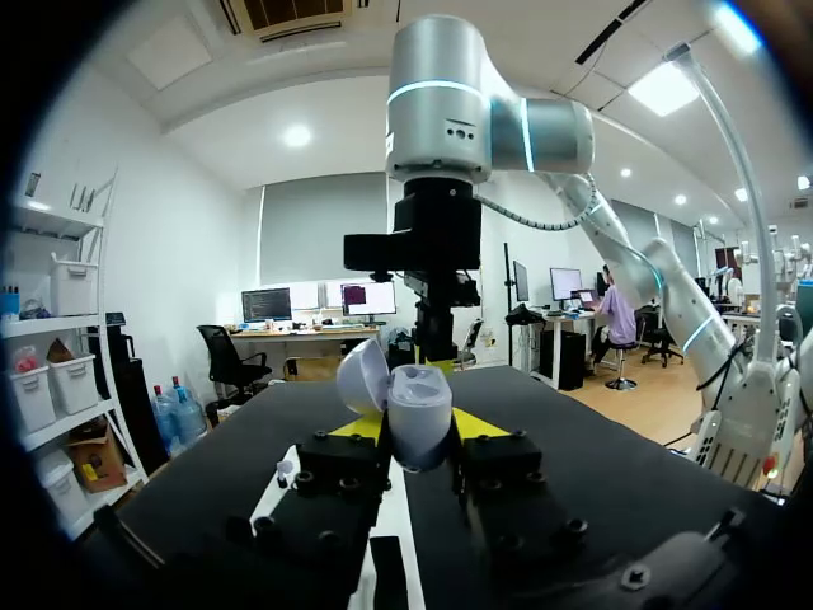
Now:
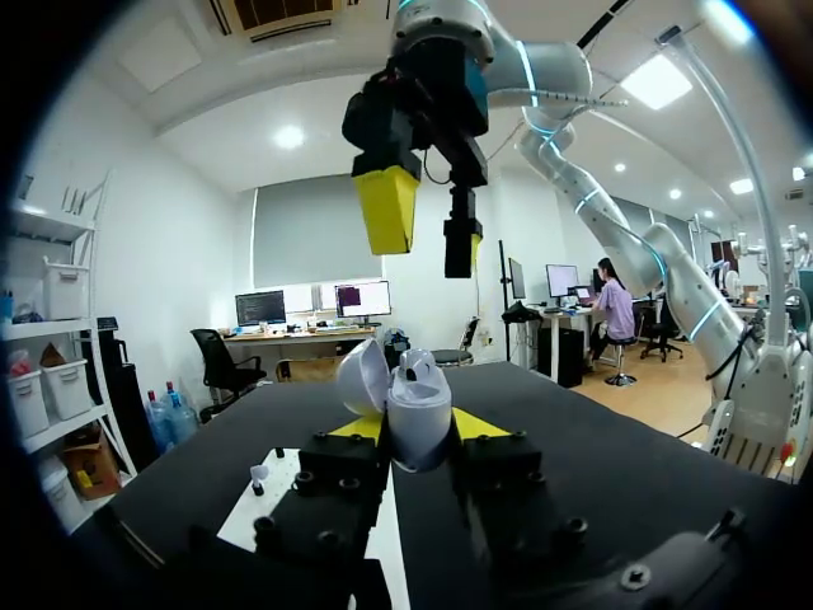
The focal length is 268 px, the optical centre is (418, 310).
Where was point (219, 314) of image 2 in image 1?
[225, 310]
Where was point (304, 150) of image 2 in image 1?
[311, 149]
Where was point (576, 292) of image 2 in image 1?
[579, 296]
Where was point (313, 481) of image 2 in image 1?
on the gripper
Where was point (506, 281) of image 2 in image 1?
[510, 284]
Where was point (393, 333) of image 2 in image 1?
[397, 332]
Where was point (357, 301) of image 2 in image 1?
[362, 300]
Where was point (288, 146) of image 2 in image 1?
[296, 145]
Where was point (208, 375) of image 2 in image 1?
[214, 370]
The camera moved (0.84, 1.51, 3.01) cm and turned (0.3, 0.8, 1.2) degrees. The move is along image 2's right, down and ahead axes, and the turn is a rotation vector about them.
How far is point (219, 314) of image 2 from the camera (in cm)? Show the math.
In image 1: (225, 310)
Lens distortion: too large to triangulate
Depth ~ 232.9 cm
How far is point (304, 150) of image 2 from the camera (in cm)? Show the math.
In image 1: (311, 149)
Lens distortion: too large to triangulate
Depth ~ 212.9 cm
